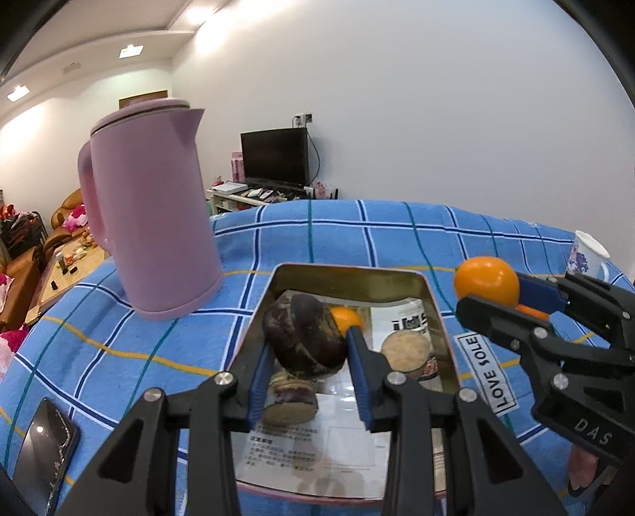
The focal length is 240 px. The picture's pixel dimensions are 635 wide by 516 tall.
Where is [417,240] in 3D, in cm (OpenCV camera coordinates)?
(15.3, -4.5, 32.5)

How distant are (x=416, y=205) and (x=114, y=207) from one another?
0.410 metres

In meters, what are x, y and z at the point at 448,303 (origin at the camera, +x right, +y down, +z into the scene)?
(0.159, 0.037, 0.248)

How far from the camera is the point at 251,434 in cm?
13.7

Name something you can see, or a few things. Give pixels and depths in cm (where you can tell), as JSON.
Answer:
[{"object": "pale round slice", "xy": [406, 351], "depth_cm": 15.7}, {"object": "phone", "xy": [44, 449]}, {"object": "dark brown fruit", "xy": [304, 337], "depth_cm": 9.5}, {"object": "white flowered mug", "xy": [587, 254]}, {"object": "open metal tin", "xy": [349, 272], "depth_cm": 23.7}, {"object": "tall pink kettle", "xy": [153, 214], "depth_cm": 18.9}]

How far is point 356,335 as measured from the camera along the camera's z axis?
106 millimetres

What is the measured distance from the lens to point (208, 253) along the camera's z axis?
0.265 m

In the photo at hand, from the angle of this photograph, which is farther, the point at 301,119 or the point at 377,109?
the point at 301,119

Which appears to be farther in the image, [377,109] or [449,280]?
[377,109]

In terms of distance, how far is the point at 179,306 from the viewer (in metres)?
0.238

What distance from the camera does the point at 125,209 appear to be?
17.4 centimetres

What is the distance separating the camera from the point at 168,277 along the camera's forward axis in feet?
0.726

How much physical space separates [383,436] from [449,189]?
54.42 inches

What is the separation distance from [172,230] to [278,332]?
0.179 meters

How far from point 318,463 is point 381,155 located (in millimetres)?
1550

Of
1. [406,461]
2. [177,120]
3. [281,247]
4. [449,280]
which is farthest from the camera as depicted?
[281,247]

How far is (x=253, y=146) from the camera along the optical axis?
1.838 metres

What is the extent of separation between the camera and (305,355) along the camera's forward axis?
94mm
